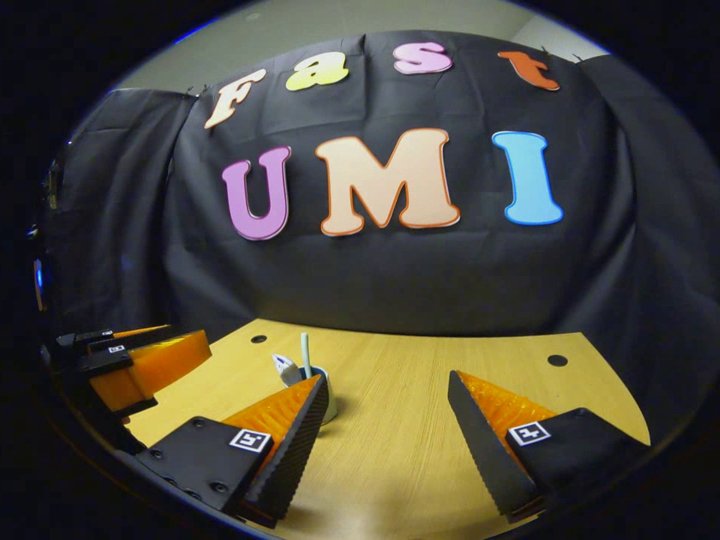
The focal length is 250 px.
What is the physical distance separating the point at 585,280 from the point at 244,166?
1060mm

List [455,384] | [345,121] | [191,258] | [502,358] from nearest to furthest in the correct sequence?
[455,384] → [502,358] → [345,121] → [191,258]

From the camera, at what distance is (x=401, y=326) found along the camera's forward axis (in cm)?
65.5

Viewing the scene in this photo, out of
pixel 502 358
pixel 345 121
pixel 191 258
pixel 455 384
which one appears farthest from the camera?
pixel 191 258

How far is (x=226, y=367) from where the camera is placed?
53.0 centimetres

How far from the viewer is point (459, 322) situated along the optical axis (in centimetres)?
60.3

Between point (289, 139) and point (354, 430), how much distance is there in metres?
0.793

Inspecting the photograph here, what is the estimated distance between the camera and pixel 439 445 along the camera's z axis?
267mm

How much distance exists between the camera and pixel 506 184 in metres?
0.489

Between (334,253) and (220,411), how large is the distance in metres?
0.536

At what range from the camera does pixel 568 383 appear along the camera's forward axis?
0.302 m

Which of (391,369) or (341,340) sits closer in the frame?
(391,369)

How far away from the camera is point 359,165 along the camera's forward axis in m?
0.570

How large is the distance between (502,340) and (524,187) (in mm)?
470

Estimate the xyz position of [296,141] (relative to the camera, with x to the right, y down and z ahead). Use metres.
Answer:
(-0.188, -0.408, 0.573)

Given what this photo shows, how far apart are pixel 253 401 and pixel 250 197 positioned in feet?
1.965

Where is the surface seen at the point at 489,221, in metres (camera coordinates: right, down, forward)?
(0.316, -0.139, 0.523)

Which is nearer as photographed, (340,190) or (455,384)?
(455,384)

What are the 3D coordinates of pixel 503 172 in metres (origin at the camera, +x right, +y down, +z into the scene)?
(0.355, -0.286, 0.486)

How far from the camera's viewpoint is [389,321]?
26.04 inches

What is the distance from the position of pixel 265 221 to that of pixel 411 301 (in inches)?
18.84

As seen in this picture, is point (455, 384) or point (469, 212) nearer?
point (455, 384)

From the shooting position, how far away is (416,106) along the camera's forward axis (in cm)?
50.7
